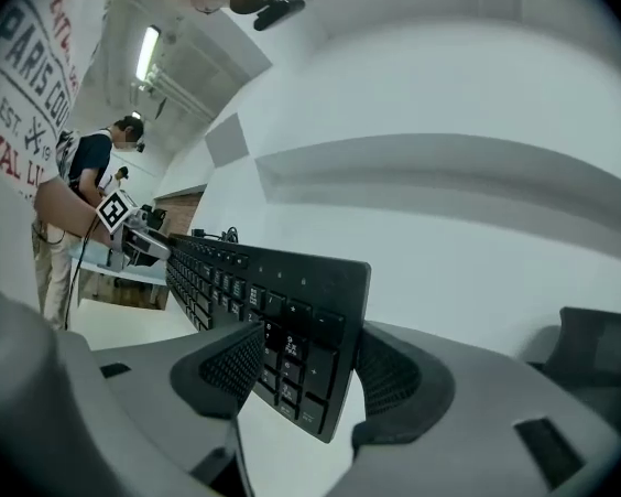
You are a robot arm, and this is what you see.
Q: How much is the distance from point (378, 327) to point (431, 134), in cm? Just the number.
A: 45.5
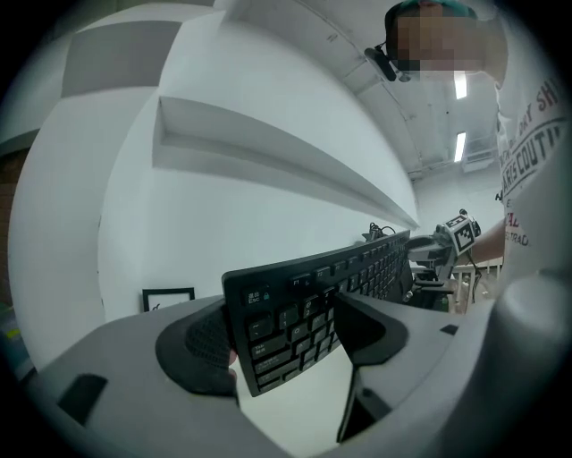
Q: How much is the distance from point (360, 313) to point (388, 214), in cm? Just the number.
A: 186.7
